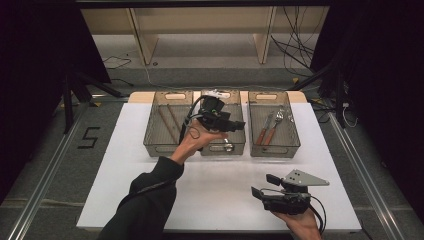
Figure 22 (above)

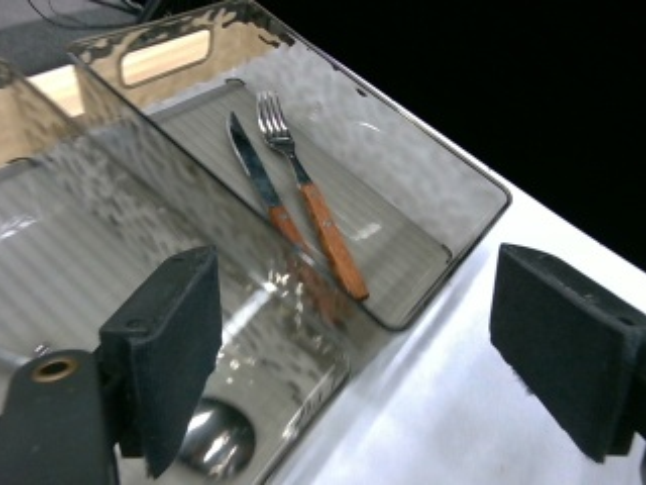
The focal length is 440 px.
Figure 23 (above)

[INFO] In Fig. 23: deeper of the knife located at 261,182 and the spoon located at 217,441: knife
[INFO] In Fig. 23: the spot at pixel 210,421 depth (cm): 23
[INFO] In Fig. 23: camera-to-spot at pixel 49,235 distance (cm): 27
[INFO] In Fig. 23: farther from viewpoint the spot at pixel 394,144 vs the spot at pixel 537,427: spot at pixel 394,144
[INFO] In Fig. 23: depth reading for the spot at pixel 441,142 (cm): 31
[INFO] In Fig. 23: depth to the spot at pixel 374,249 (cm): 34
